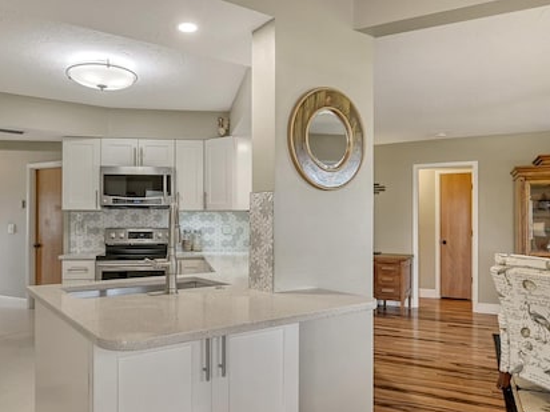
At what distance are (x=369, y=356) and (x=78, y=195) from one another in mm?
3643

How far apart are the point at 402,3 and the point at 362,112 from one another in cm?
55

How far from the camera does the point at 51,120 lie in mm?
4527

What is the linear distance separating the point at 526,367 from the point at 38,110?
4.71 meters

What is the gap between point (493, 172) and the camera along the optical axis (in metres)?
6.51

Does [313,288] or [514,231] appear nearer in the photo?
[313,288]

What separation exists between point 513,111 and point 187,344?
15.5 feet

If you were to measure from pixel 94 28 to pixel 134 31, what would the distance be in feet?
0.67

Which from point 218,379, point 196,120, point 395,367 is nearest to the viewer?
point 218,379

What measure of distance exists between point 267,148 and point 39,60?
2171mm

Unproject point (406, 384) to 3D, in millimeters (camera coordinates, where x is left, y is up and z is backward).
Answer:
(-981, -1349, -3585)

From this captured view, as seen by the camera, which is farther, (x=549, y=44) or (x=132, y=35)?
(x=549, y=44)

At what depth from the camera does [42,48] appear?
3097mm

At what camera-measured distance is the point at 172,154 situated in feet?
16.5

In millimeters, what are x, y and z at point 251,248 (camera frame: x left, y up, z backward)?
(122, -217, -2356)

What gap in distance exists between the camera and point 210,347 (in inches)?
65.4

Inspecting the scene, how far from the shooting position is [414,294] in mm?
6773

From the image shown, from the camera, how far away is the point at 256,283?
2.33 meters

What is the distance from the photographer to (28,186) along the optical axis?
616 centimetres

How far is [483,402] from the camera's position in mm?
3306

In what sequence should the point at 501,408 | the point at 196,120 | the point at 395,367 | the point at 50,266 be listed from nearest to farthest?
the point at 501,408
the point at 395,367
the point at 196,120
the point at 50,266

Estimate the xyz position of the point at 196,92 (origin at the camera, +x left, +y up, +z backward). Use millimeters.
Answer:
(740, 1064, -4352)

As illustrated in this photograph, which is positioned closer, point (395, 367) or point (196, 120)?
point (395, 367)
